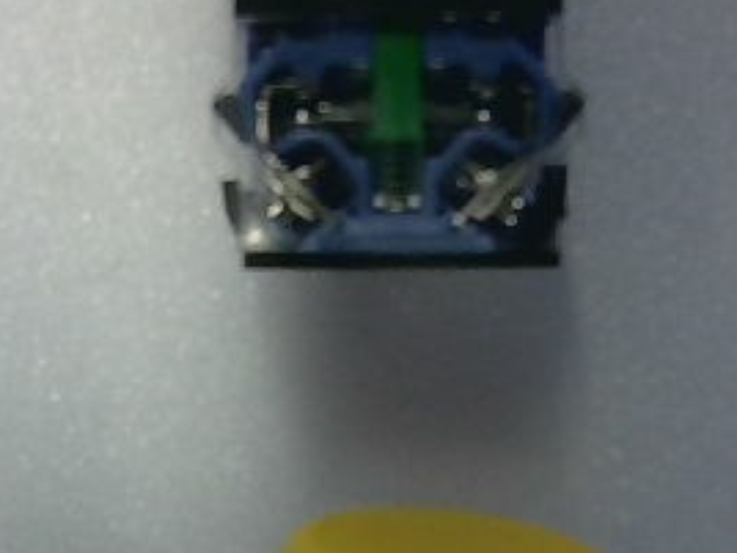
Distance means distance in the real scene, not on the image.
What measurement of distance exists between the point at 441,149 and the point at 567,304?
0.04 meters

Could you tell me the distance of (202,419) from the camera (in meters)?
0.16

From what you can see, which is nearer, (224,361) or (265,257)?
(265,257)

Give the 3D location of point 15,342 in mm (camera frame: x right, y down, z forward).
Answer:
(-44, 8, 159)

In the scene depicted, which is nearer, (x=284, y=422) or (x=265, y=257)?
(x=265, y=257)

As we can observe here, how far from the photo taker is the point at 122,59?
15.8 cm

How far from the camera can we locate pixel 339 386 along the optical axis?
0.16 m

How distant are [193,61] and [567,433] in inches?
2.57

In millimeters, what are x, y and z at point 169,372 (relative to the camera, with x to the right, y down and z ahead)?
(-25, 12, 159)

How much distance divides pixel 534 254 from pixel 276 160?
0.03 m

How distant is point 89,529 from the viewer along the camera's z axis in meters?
0.16

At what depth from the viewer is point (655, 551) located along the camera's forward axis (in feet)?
0.53

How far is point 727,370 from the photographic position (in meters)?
0.16

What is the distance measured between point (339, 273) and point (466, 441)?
0.03 m

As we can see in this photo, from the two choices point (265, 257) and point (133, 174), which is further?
point (133, 174)

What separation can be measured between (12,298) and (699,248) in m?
0.09

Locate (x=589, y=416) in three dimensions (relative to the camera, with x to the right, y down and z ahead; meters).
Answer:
(0.028, 0.018, 0.160)

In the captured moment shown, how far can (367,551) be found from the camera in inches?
5.79

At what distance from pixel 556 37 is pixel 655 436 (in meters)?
0.06

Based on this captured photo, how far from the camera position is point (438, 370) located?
0.16 m

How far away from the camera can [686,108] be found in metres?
0.16
